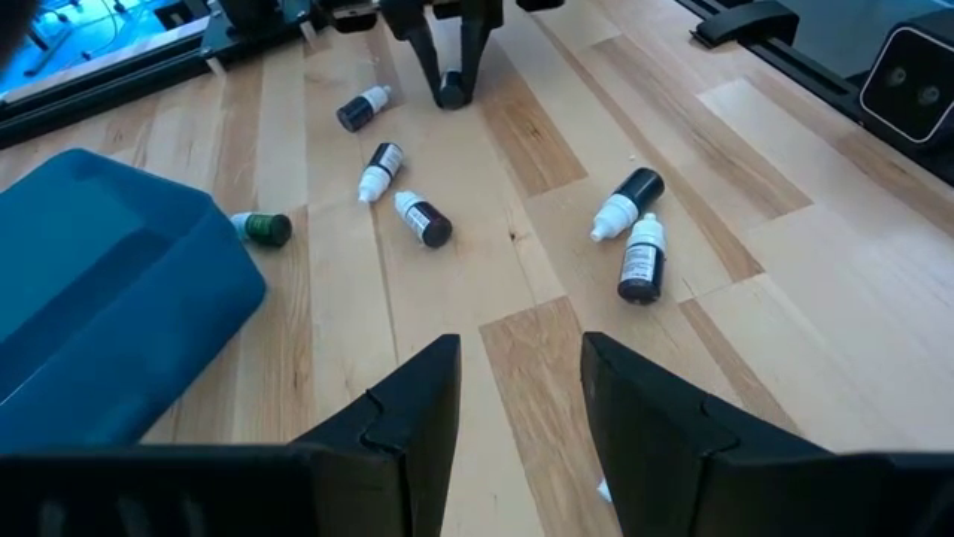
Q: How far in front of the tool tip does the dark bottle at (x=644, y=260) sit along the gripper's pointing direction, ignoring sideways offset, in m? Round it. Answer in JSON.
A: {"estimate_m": 0.11}
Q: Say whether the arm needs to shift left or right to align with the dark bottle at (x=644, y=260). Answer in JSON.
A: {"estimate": "right"}
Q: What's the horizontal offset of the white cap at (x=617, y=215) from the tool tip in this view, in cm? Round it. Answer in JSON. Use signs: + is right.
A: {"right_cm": 6}
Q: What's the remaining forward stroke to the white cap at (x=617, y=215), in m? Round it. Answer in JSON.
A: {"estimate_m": 0.14}
